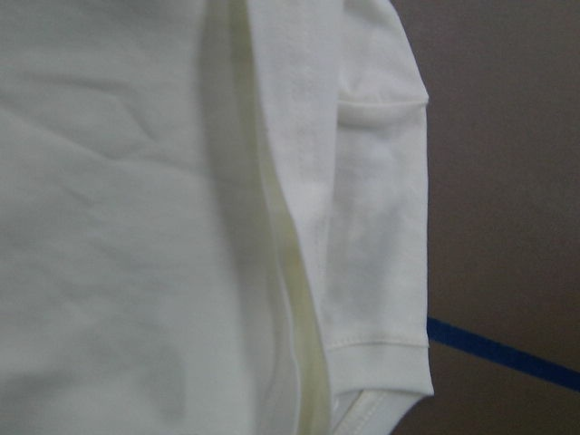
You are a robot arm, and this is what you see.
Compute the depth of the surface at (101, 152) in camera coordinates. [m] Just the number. 0.148
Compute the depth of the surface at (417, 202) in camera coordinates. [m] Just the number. 0.184
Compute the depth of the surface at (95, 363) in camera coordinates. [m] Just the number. 0.148
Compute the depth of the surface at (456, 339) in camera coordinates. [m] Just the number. 0.200
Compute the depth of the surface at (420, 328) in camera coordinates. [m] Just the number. 0.186
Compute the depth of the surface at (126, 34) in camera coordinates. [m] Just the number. 0.151
